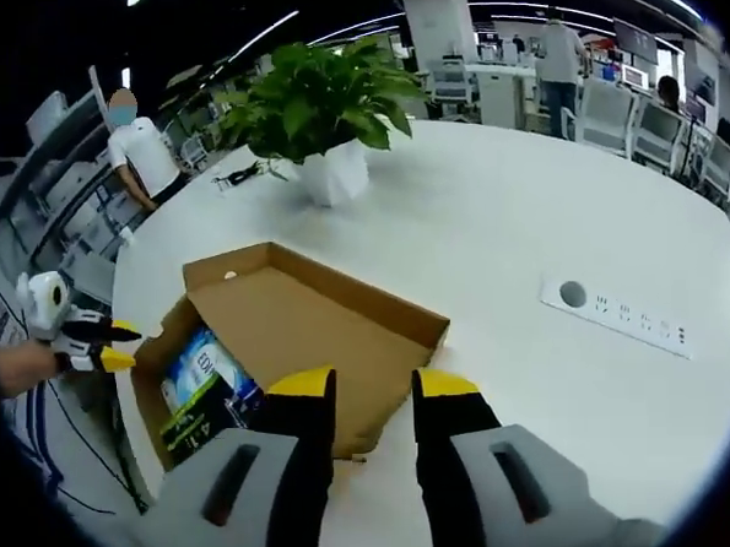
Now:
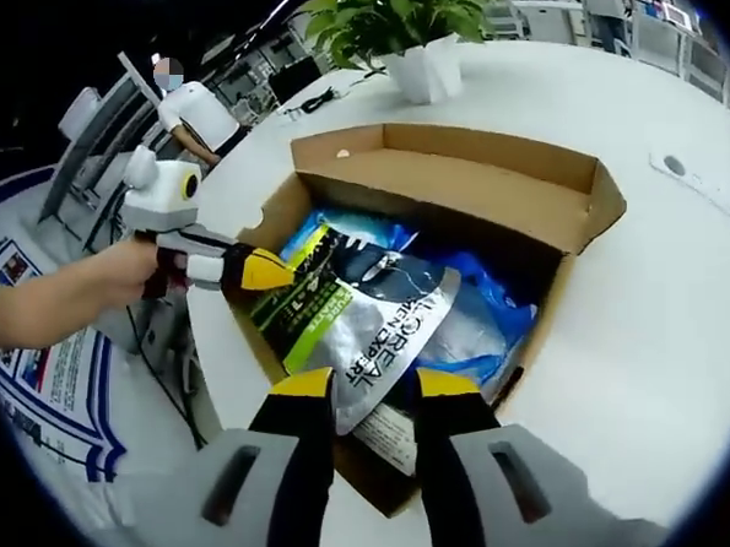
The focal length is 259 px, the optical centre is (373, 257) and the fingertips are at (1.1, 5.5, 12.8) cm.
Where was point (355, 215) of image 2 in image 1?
[223, 348]
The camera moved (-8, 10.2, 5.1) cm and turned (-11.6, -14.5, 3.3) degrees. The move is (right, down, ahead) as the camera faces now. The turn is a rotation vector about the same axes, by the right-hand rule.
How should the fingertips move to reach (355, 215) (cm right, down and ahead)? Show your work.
Same point in image 1: (223, 348)
Lens distortion: too large to triangulate
Depth: about 26.1 cm
Right of the camera = (x - centre x) * depth / focal length = (355 - 373) * 26.1 / 259 = -1.8 cm
Down from the camera = (y - centre y) * depth / focal length = (215 - 257) * 26.1 / 259 = -4.2 cm
Offset = (right, down, depth) - fingertips = (-1.8, -4.2, 26.1) - (1.1, 5.5, 12.8) = (-2.9, -9.7, 13.3) cm
If I closed now, would that point be between the fingertips? no
